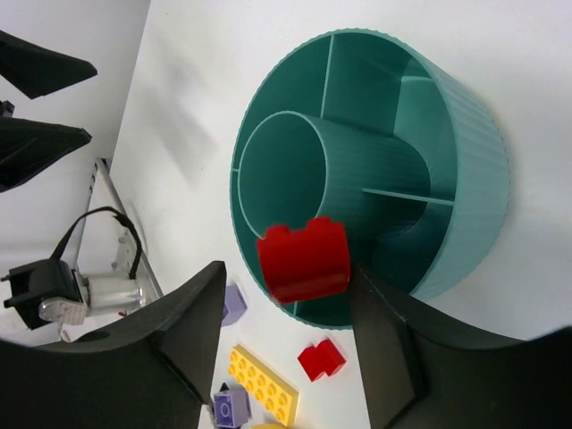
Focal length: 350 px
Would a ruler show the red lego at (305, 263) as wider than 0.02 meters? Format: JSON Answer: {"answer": true}
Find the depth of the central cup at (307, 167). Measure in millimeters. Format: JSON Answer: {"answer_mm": 209}
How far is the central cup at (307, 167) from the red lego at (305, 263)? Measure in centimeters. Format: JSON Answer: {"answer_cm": 9.4}
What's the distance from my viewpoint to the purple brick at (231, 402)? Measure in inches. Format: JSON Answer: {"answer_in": 14.2}
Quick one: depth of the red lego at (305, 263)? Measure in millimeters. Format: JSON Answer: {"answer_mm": 128}
